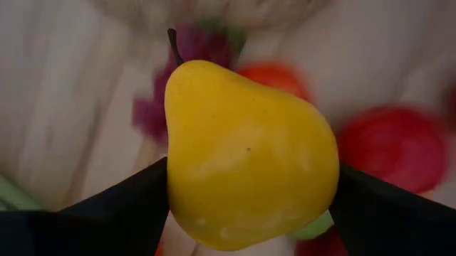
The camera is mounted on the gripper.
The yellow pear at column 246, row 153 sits 0.037 m from the gripper's fingertips.
